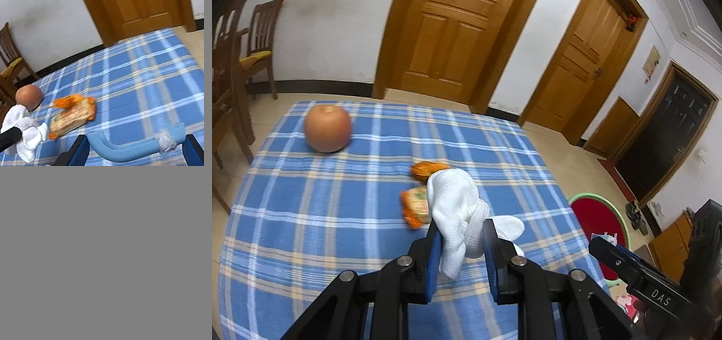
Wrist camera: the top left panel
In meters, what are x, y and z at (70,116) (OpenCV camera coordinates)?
(-0.057, 0.059, 0.276)

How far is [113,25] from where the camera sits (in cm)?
176.6

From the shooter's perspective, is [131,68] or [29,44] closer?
[131,68]

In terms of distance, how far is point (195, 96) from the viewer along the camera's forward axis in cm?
20.6

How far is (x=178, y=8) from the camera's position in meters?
1.455

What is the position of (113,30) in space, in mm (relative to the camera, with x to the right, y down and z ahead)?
(118, -603, 1767)

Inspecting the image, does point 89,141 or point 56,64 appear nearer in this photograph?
point 89,141

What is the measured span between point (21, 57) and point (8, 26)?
1.439 feet

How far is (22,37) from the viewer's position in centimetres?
171.0

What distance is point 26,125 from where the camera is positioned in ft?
0.614

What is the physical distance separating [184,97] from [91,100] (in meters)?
0.165

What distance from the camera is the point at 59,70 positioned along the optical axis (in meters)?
0.512

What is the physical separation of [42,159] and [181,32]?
5.471ft

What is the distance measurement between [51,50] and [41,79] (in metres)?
1.374

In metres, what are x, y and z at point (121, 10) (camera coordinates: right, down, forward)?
(0.186, -0.808, 1.627)

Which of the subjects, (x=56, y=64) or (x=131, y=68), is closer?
(x=131, y=68)

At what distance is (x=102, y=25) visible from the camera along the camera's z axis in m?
1.576

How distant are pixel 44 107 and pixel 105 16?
1481mm

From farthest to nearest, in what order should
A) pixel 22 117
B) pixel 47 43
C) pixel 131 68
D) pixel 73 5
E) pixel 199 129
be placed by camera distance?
pixel 47 43, pixel 73 5, pixel 131 68, pixel 22 117, pixel 199 129

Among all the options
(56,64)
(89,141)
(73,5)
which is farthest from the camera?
(56,64)

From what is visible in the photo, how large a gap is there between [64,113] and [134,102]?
0.436 feet

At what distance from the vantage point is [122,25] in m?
1.741

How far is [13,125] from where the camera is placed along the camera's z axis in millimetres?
186
